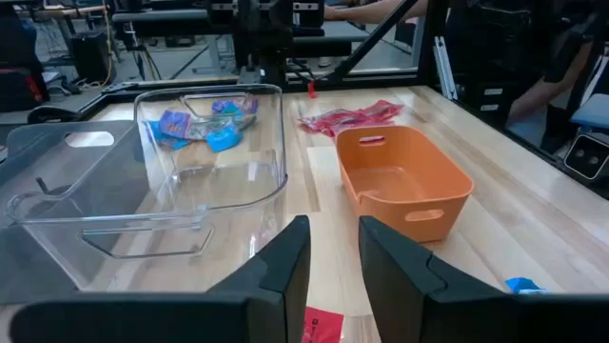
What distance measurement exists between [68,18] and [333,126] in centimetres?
548.7

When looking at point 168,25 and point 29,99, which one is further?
point 29,99

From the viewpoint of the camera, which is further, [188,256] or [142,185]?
[142,185]

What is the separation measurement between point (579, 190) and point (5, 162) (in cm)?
65.2

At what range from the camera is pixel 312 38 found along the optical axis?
38.52 inches

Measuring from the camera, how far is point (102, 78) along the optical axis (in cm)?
427.8

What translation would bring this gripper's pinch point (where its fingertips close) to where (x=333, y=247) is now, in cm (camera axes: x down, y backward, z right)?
(5.0, -18.3, 1.5)

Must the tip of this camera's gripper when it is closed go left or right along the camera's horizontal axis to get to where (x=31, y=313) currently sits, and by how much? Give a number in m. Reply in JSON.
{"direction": "left", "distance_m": 0.042}

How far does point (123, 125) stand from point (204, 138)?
149mm

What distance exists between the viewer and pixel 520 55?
72.4cm

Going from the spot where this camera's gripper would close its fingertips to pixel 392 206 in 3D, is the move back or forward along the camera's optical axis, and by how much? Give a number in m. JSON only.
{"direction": "forward", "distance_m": 0.141}

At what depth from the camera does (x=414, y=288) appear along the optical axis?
0.06 metres

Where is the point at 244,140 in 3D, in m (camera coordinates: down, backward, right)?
(-0.054, -0.496, -0.101)

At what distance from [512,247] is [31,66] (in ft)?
15.29

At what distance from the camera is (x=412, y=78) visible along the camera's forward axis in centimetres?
72.8

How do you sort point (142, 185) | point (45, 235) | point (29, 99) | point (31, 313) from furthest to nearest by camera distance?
point (29, 99) → point (142, 185) → point (45, 235) → point (31, 313)

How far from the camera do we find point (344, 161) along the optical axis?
38.4 centimetres

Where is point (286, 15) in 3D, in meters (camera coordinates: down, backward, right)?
(-0.261, -0.506, -0.033)

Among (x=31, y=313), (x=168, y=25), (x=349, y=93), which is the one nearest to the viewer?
(x=31, y=313)

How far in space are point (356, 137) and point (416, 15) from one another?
17.96 inches

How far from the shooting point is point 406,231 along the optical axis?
272mm

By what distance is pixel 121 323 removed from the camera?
0.04m

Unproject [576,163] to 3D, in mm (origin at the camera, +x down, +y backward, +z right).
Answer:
(-13, -369, 326)

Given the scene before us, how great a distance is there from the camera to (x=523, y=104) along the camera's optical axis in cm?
77.5

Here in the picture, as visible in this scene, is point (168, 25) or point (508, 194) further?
point (168, 25)

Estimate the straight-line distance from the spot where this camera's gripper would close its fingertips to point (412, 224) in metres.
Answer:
0.18

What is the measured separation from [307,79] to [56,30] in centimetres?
528.4
